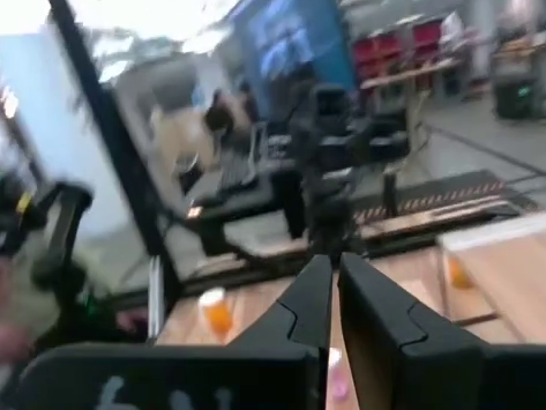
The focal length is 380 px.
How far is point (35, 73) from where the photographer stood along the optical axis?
2.88 meters

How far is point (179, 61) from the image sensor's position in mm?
3466

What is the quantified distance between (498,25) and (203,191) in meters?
4.19

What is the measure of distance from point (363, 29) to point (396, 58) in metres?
0.49

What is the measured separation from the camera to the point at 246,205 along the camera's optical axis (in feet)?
4.07

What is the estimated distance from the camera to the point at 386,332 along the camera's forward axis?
2.42 inches

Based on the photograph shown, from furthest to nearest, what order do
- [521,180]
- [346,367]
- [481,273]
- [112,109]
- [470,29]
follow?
[470,29]
[521,180]
[112,109]
[346,367]
[481,273]

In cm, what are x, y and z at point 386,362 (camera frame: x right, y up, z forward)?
(1.9, -2.7, 6.2)

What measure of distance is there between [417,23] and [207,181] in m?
3.57

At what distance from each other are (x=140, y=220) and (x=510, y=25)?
15.478 feet

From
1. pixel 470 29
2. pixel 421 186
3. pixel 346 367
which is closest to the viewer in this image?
pixel 346 367

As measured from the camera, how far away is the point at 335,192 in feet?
2.37

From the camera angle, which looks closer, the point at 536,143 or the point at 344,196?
the point at 344,196

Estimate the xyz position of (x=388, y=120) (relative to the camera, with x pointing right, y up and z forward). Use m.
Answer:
(0.169, 0.123, 0.533)

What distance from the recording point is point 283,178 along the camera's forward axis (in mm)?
1167

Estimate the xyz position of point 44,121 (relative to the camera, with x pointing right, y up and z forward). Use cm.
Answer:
(-174.4, 63.7, 297.3)

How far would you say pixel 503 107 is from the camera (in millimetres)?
4360

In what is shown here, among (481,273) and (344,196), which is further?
(344,196)

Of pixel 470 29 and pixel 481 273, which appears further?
pixel 470 29

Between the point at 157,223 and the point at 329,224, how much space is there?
34.9 cm

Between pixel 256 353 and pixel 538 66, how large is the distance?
5.20 m

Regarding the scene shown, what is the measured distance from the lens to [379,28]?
4011 millimetres

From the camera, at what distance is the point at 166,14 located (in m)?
3.36
